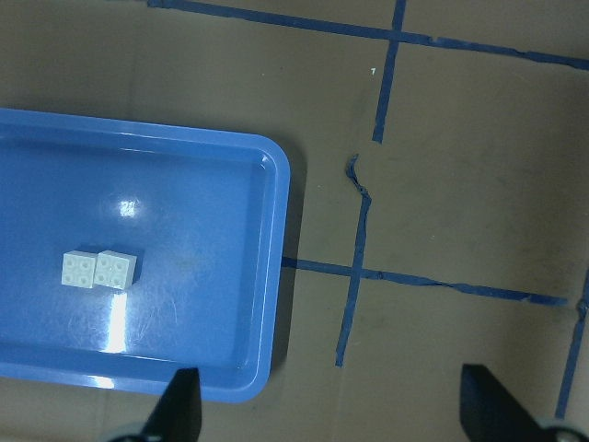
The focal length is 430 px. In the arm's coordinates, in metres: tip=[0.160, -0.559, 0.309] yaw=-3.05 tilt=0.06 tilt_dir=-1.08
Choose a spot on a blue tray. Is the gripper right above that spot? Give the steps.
Blue tray: pixel (189, 200)
Spot straight below the gripper: (315, 260)
Gap right in the picture ≈ -0.129 m
Gap up in the picture ≈ 0.066 m
Picture right, in the arm's axes = (cos(yaw), sin(yaw)) = (cos(-3.05), sin(-3.05)) = (-0.996, -0.091)
Picture up, in the arm's axes = (-sin(yaw), cos(yaw)) = (0.091, -0.996)
Move = gap right × picture right + gap up × picture up = -0.129 × (-0.996, -0.091) + 0.066 × (0.091, -0.996) = (0.134, -0.054) m
Target = tip + move = (0.160, -0.559) + (0.134, -0.054) = (0.294, -0.613) m
Length of the move = √(0.134² + (-0.054)²) = 0.144 m
Lined up (within 0.02 m)? 0.144 ≥ 0.02, so no
